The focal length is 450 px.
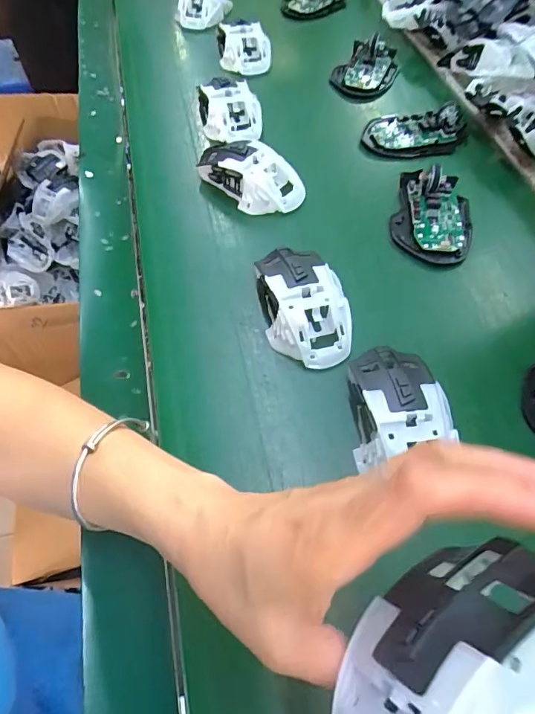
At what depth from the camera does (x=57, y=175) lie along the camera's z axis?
2.818 feet

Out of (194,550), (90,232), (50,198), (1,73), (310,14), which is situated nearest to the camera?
(194,550)

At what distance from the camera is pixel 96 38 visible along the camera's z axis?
0.621 meters

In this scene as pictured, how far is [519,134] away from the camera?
17.62 inches

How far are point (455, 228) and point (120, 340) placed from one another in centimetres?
31.1

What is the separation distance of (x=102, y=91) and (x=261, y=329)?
404mm

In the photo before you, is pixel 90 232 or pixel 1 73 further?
pixel 1 73

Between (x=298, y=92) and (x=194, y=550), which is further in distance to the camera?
(x=298, y=92)

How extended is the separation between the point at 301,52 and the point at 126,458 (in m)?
0.601

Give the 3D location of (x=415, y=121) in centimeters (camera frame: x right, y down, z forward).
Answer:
(16.3, -25.9, 49.7)

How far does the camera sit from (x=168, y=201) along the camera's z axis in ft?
1.535

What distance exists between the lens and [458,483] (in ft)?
0.450

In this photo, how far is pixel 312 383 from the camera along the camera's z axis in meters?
0.340

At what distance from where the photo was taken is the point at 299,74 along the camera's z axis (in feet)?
1.891

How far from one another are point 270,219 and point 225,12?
1.333ft

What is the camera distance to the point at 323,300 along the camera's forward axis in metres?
0.344

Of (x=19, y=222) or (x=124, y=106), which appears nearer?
(x=124, y=106)

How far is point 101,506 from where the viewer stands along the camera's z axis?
237mm

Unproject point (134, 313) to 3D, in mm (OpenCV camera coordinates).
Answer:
(-110, -36, 372)

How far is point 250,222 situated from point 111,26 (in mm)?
514

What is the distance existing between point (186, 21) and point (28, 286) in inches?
19.50

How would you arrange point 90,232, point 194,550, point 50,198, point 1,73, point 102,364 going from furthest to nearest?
point 1,73, point 50,198, point 90,232, point 102,364, point 194,550

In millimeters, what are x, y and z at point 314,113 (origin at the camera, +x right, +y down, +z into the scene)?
(56, -290, 537)
